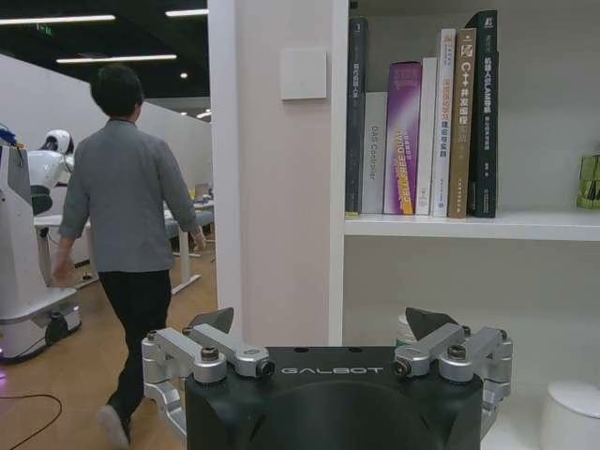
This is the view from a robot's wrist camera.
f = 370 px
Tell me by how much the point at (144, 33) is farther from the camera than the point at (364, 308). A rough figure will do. 5.34 m
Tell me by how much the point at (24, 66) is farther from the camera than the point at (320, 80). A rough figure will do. 2.81 m
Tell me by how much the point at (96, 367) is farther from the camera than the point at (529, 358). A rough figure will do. 1.45 m
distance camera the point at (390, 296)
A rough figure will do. 0.71 m
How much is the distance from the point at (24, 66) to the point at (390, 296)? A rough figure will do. 4.28 m
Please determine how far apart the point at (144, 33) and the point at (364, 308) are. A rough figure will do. 6.89 m
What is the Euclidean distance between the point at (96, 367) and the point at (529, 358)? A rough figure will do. 2.25 m
